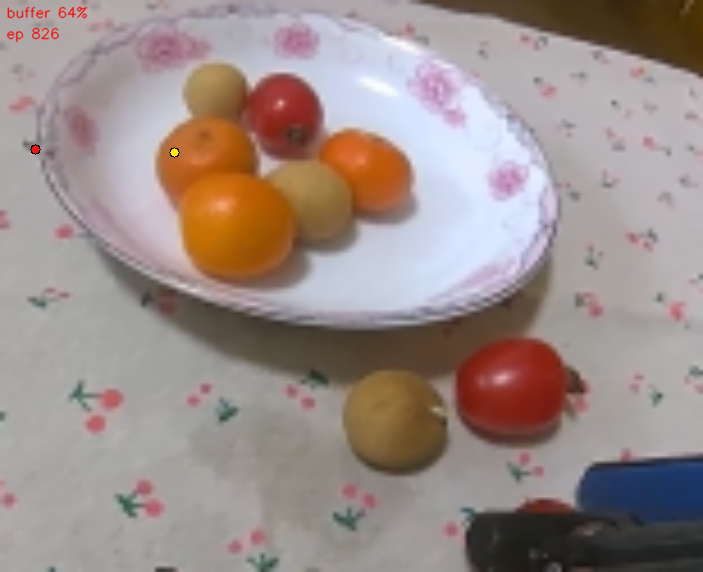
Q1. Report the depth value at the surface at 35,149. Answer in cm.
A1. Seen from the camera, the surface at 35,149 lies at a depth of 25.7 cm.

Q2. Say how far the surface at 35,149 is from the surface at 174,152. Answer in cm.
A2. The real-world distance between the surface at 35,149 and the surface at 174,152 is approximately 7.4 cm.

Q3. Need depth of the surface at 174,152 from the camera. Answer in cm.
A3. The depth of the surface at 174,152 is 22.6 cm.

